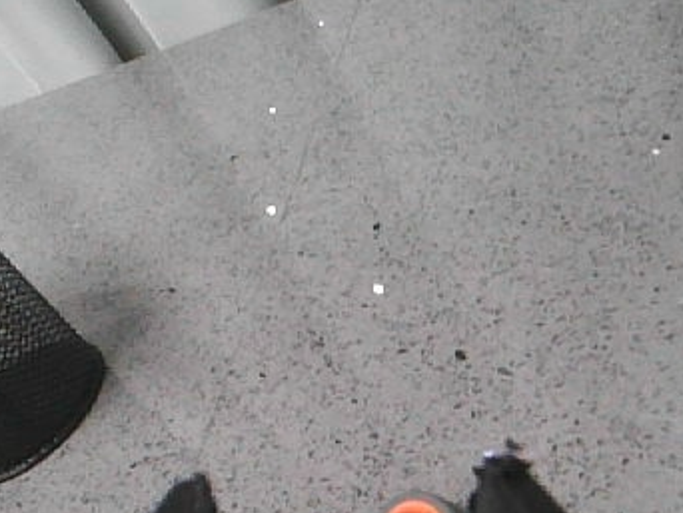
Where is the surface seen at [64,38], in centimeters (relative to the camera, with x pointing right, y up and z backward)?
(-20.6, 16.2, -73.7)

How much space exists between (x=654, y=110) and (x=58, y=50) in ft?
1.608

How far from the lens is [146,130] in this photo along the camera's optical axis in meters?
0.628

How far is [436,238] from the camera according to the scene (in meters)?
0.405

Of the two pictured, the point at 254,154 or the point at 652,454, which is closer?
the point at 652,454

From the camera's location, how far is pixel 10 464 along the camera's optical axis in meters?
0.417

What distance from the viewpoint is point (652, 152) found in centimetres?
37.9

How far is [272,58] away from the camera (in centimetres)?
61.8

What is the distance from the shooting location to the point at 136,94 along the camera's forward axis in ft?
2.230

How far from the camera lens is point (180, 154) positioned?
58.2 cm

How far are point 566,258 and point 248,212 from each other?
188mm

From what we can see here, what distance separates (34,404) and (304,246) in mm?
135

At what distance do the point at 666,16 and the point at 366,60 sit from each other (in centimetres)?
17.3

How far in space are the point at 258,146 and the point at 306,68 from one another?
7.0 cm

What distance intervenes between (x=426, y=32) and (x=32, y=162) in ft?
0.973

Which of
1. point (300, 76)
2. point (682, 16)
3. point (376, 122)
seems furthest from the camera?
point (300, 76)

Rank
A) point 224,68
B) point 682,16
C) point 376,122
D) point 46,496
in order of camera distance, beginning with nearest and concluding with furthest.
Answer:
point 46,496 < point 682,16 < point 376,122 < point 224,68

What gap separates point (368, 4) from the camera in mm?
606

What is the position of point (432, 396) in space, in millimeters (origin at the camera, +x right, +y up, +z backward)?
(32, -49, -341)

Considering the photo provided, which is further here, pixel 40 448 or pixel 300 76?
pixel 300 76

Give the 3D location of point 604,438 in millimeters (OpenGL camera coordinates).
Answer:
(79, -55, -294)

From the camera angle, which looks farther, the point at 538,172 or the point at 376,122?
the point at 376,122

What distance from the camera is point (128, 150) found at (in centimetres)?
61.9
